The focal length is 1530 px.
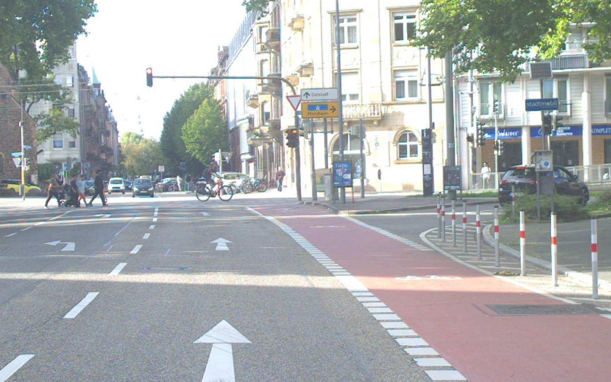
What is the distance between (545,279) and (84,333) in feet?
29.2

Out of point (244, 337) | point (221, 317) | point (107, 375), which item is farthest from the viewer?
point (221, 317)

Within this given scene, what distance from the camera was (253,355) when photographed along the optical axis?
488 inches

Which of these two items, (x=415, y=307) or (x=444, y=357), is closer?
(x=444, y=357)

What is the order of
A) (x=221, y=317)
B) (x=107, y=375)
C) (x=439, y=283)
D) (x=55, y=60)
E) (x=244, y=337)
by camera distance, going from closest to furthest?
(x=107, y=375) < (x=244, y=337) < (x=221, y=317) < (x=439, y=283) < (x=55, y=60)

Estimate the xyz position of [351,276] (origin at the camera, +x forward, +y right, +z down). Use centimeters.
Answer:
(2135, 64, 118)

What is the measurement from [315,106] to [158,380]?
49126mm

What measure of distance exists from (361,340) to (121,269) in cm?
951

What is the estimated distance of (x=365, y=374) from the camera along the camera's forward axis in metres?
11.4

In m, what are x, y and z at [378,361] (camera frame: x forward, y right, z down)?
(12.24, 0.58, 1.36)

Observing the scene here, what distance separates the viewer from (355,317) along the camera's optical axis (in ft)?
51.2

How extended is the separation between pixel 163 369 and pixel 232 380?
2.47 ft

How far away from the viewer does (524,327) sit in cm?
1443

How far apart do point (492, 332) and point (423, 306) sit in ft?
9.22

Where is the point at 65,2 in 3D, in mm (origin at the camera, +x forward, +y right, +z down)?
(63822, -10052, -7848)

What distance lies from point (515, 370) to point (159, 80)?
189ft

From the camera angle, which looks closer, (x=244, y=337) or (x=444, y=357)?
(x=444, y=357)

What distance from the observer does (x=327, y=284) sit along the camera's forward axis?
19.7 meters

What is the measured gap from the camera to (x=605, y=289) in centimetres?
1923

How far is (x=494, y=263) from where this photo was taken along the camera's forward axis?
80.3 ft

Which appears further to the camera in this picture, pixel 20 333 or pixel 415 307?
pixel 415 307

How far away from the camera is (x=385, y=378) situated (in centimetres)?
1094

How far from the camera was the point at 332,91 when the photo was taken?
198 feet
